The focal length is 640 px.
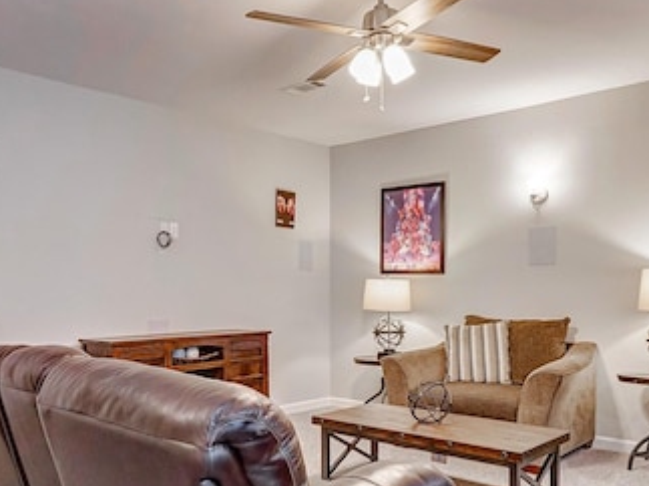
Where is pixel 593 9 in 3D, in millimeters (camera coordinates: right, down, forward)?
(1363, -1202, 3557)

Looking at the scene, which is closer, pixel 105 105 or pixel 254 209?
pixel 105 105

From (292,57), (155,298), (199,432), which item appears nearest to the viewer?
(199,432)

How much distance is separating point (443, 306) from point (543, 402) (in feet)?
6.07

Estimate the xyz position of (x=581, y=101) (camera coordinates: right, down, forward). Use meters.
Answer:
(1.90, -1.06, 5.15)

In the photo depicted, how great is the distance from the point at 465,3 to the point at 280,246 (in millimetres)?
3118

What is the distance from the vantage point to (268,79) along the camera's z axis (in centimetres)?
444

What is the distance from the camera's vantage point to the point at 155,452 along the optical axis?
139cm

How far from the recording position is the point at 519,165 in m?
5.44

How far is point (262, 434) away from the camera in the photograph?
134cm

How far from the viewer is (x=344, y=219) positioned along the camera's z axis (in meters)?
6.50

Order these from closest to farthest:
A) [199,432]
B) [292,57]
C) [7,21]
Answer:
1. [199,432]
2. [7,21]
3. [292,57]

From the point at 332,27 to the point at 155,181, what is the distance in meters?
2.54

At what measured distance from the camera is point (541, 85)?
485 cm

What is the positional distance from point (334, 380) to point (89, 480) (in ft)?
16.2

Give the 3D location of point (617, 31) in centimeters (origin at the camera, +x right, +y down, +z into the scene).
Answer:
(162, -118, 388)

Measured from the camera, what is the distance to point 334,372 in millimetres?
6468

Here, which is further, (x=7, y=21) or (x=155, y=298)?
(x=155, y=298)

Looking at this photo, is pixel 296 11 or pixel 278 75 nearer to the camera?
pixel 296 11

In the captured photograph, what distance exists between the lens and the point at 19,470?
213 cm

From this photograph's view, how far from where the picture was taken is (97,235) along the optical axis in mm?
4494

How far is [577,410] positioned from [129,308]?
3.25 metres

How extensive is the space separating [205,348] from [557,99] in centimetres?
332
